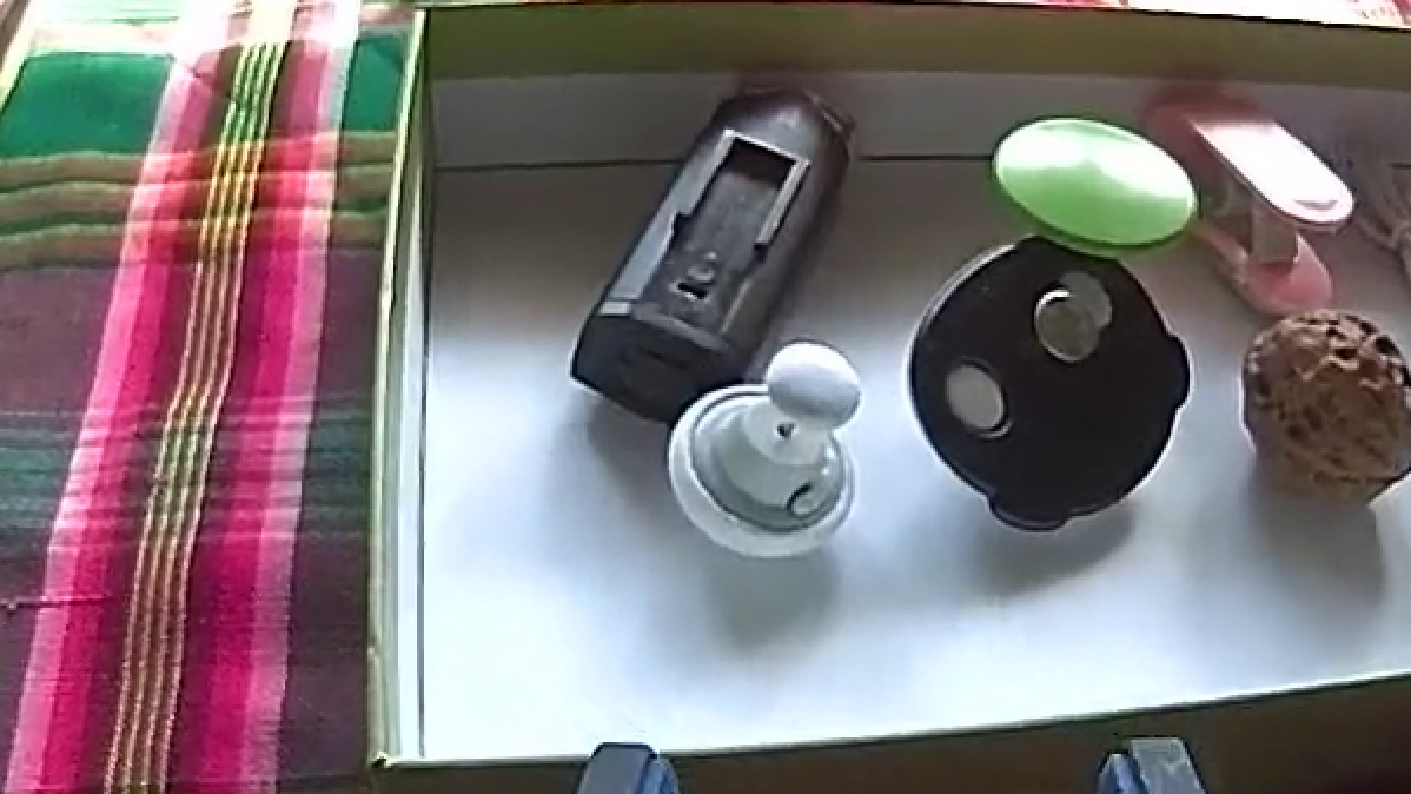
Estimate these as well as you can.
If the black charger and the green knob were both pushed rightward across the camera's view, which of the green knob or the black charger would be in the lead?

The green knob

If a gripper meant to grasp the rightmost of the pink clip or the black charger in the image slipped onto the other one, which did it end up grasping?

The black charger

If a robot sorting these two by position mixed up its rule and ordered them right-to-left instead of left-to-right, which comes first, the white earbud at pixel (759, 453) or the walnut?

The walnut

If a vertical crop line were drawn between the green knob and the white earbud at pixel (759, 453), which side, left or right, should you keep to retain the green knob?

Right

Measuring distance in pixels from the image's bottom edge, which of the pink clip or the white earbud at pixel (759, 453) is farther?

The pink clip

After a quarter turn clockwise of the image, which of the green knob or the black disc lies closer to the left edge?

The black disc

